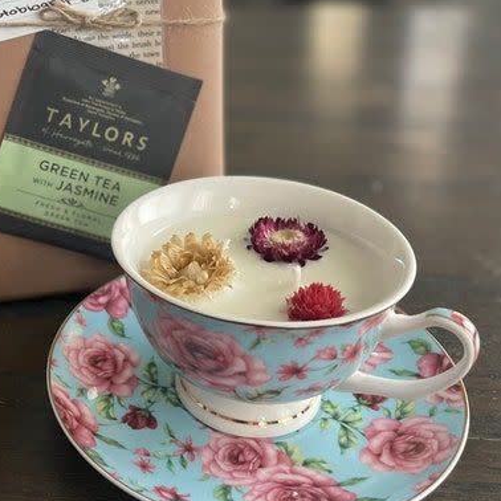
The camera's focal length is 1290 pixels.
### I want the one farther from the camera, the spot at pixel (334, 357) or the spot at pixel (184, 57).
the spot at pixel (184, 57)

### What's the camera depth reading for the floral teacup @ (276, 349), in centimetres? No need to be exact.
~42 cm

### Estimate depth: the floral saucer @ (239, 469). I need it in centimetres. No need to be exact.
~43 cm

### What's the length of the vector from the spot at pixel (239, 282) to the floral teacup @ (276, 349), in centimetres? No need to be exact.
~4 cm

